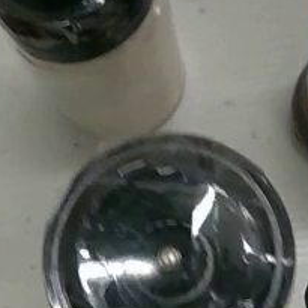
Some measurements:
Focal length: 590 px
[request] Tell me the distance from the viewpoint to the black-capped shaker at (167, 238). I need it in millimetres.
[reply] Close to 146 millimetres.
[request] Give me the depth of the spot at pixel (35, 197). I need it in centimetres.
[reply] 28.9 centimetres or so.
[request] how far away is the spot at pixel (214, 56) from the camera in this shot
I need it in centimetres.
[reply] 29.8 centimetres or so.
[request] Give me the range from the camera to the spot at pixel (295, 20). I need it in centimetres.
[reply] The camera is 29.8 centimetres from the spot at pixel (295, 20).
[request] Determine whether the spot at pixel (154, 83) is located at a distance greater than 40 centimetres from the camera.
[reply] nope
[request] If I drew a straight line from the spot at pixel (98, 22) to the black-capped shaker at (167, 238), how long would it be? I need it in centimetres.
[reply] approx 8.0 centimetres
